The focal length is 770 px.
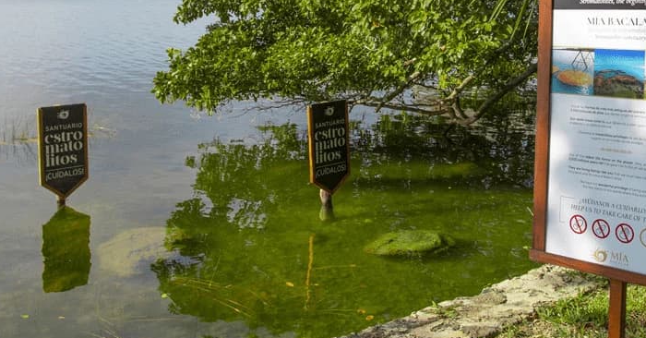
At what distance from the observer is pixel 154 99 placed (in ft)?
71.4

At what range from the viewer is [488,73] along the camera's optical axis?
37.8 ft

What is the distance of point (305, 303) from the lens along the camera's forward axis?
25.1 ft

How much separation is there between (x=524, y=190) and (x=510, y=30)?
2895 mm

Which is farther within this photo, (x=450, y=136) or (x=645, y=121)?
(x=450, y=136)

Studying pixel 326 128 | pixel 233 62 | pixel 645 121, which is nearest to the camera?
pixel 645 121

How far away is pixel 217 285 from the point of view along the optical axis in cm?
809

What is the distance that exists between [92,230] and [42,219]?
95 centimetres

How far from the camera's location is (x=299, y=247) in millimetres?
9361

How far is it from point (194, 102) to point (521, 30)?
218 inches

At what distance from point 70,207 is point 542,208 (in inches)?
328

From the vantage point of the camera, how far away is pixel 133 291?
7.96 meters

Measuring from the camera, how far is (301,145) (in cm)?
1565

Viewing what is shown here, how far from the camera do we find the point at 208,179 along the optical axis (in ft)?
42.9

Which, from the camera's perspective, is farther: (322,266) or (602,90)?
(322,266)

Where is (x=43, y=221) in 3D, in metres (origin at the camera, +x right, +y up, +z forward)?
(-3.85, -0.72, 10.47)

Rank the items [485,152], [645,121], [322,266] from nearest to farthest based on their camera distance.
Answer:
1. [645,121]
2. [322,266]
3. [485,152]

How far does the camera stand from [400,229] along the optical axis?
10.2 meters

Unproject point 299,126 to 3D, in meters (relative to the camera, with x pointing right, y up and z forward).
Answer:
(-0.55, 0.96, 17.64)

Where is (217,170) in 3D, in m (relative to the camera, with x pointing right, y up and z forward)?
(-1.89, -0.02, 13.73)

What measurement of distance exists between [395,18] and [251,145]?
574cm

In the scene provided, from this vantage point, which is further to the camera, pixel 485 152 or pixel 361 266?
pixel 485 152

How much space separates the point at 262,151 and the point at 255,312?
26.1 feet
